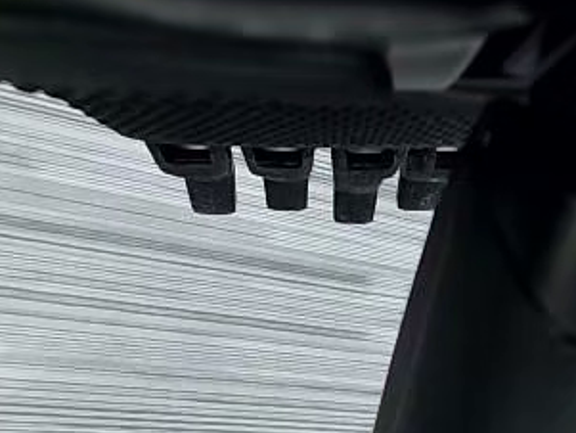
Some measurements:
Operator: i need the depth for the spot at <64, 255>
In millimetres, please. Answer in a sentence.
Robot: The spot at <64, 255> is at a depth of 594 millimetres.
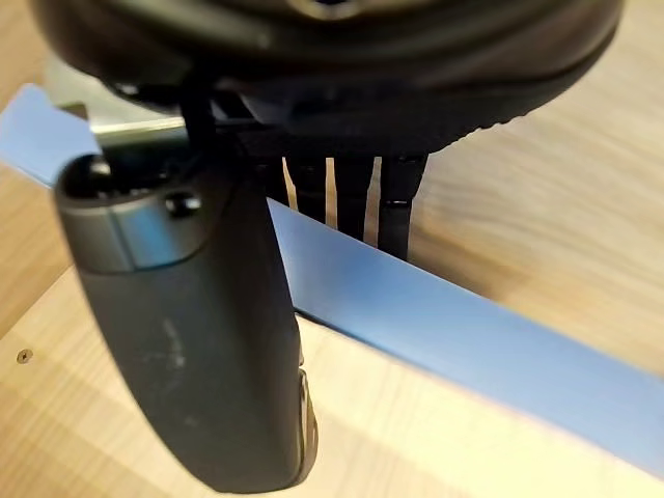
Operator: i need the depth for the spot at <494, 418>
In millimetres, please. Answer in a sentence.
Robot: The spot at <494, 418> is at a depth of 170 millimetres.
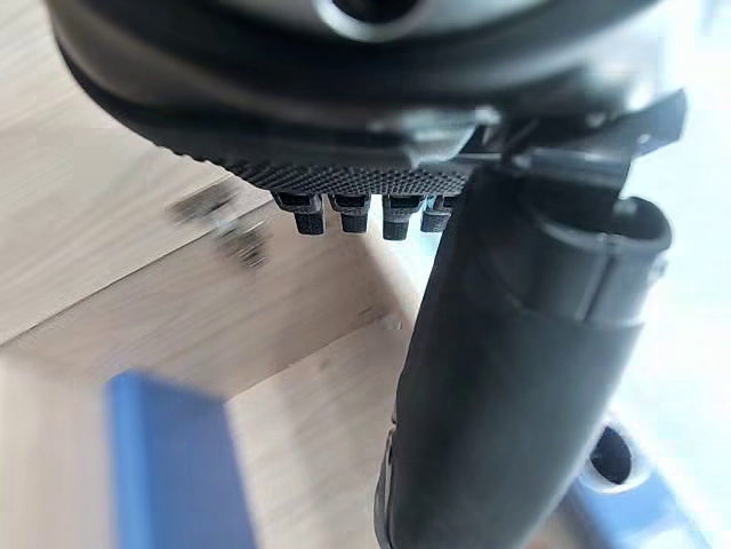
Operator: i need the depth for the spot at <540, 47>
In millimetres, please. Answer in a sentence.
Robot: The spot at <540, 47> is at a depth of 37 millimetres.
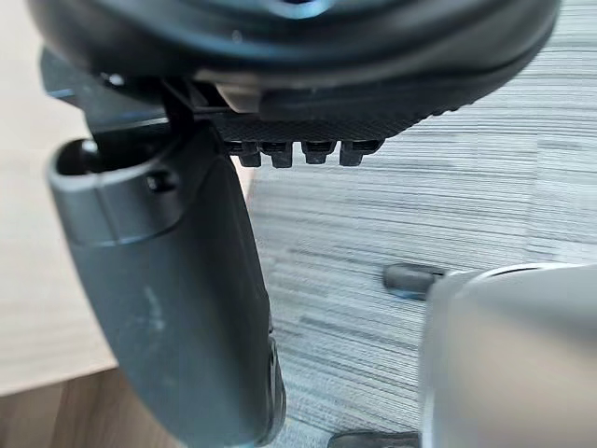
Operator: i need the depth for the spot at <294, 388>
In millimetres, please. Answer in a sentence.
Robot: The spot at <294, 388> is at a depth of 599 millimetres.
